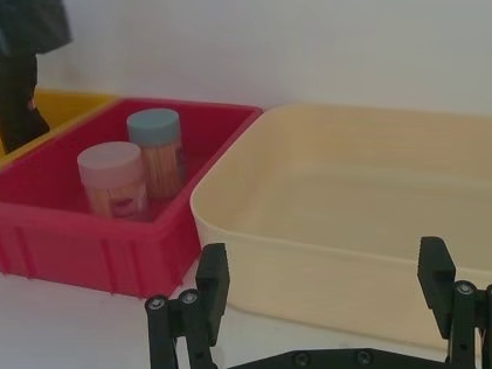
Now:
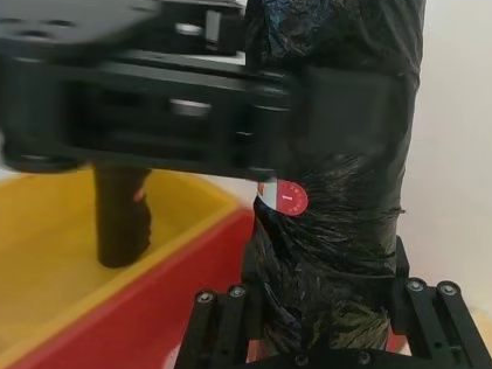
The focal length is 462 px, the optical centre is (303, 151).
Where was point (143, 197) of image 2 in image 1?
[35, 108]
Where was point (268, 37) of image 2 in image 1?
moved
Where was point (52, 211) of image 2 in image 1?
out of view
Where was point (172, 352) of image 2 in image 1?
[93, 198]
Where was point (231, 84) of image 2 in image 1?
out of view
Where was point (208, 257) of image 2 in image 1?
[102, 131]
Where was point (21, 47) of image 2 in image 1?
out of view
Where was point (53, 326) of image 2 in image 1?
out of view
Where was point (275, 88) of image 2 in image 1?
moved
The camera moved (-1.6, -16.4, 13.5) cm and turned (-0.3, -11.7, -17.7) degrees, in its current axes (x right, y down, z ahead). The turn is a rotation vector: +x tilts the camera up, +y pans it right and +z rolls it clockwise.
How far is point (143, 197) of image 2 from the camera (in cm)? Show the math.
In image 1: (35, 108)
Lens distortion: small
With the camera's turn undone = (35, 108) rotated by (0.3, 11.7, 17.7) degrees = (171, 50)
Shift in y = 50 - 197 = -147 px
Pixels from centre = 50 - 151 = -101 px
Depth = (focal length · move down - pixels from centre · move ahead) / shift = (462 · (-16.4) - (-101) · 13.5) / (-147) = (-7576.8 - (-1363.5)) / (-147) = -6213.3 / (-147) = 42.3 cm
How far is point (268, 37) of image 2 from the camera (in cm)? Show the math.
In image 1: it moved, so can't triangulate
Depth ≈ 11.2 cm
